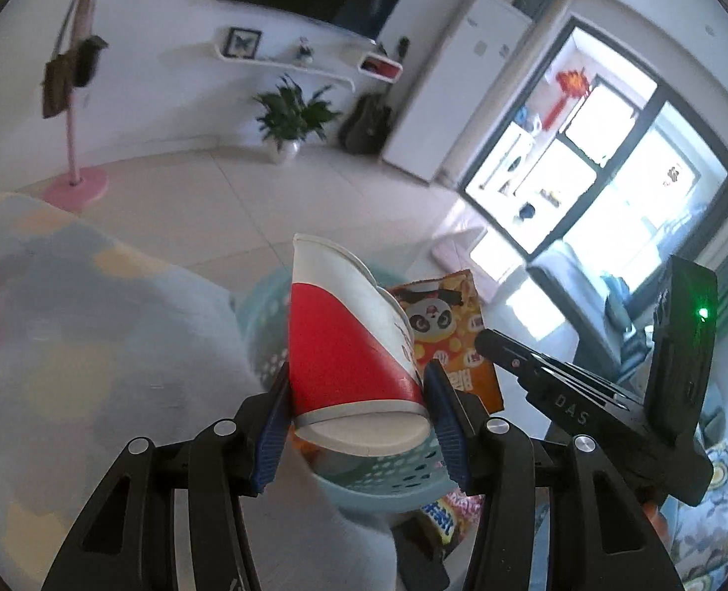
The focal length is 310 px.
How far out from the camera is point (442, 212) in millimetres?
2212

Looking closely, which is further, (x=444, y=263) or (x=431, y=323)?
(x=444, y=263)

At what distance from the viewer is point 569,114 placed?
8.434ft

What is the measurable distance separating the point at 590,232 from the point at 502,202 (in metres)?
1.189

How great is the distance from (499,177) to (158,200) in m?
3.271

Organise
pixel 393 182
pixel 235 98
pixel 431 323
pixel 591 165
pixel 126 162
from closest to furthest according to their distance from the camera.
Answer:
pixel 431 323 → pixel 126 162 → pixel 235 98 → pixel 393 182 → pixel 591 165

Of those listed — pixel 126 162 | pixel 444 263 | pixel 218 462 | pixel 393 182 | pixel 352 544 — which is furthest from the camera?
pixel 393 182

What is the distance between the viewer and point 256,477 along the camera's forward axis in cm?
6.3

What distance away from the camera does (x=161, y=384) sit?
4.45 inches

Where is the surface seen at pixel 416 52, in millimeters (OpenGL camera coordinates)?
(399, 1850, -1761)

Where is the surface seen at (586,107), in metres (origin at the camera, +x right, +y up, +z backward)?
(2.667, 2.242, -2.393)

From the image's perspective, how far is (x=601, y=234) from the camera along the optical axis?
208.1 cm

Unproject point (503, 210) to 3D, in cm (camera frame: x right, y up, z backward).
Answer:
(149.1, 90.2, -294.2)

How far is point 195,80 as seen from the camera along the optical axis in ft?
3.598

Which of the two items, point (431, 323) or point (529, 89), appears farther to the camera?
point (529, 89)

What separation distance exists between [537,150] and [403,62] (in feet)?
7.156

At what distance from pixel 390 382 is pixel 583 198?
2.679 meters

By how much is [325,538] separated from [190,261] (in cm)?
112.2

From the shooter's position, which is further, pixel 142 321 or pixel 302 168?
pixel 302 168

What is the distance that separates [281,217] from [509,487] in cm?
144.6

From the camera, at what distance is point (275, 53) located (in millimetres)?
1254

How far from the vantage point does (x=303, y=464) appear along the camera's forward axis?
0.412ft

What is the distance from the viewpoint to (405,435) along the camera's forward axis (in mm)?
102
